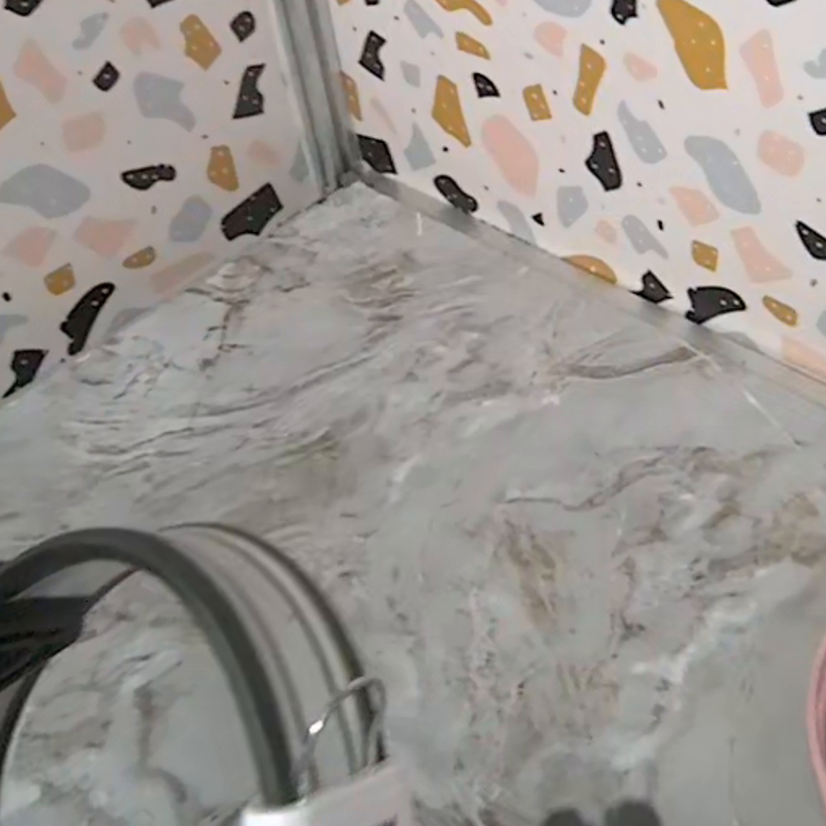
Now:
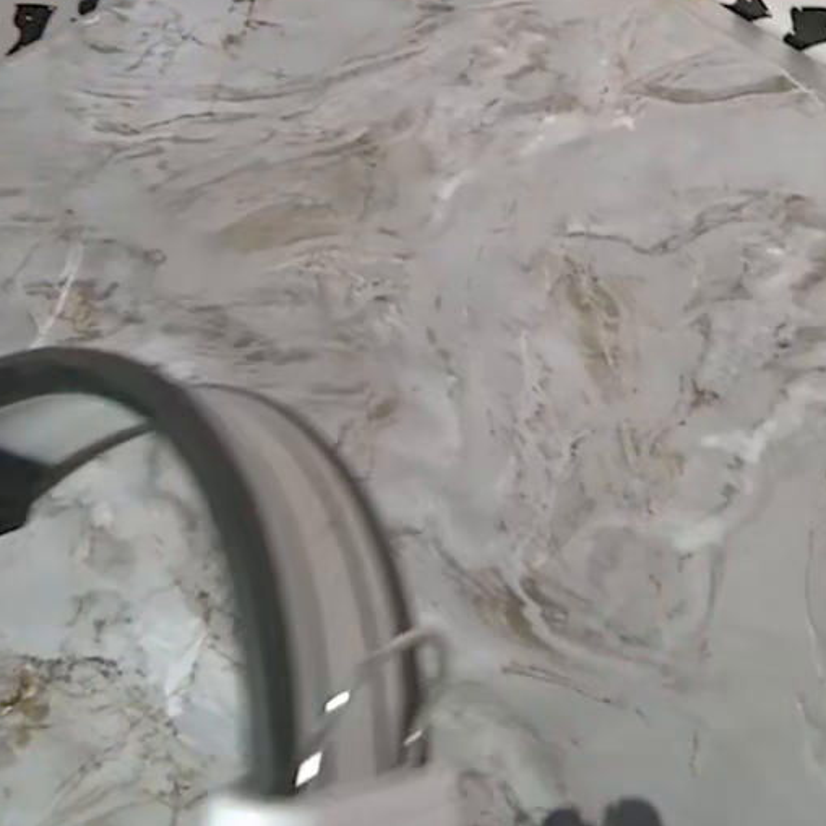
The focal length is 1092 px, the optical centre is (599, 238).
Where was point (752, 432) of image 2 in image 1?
[675, 656]
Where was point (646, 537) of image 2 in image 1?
[588, 760]
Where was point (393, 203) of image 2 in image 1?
[353, 490]
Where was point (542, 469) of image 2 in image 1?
[494, 710]
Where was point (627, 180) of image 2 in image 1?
[556, 449]
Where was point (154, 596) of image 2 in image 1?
out of view
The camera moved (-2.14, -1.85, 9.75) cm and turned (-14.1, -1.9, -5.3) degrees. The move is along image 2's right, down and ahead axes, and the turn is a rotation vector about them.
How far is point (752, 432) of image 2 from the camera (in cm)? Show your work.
Match in image 1: (675, 656)
Lens distortion: small, but non-square pixels can throw off triangulation
Depth by eye ~ 47.0 cm
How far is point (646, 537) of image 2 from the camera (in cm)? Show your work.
Match in image 1: (588, 760)
Lens distortion: small, but non-square pixels can throw off triangulation
Depth by eye ~ 44.0 cm
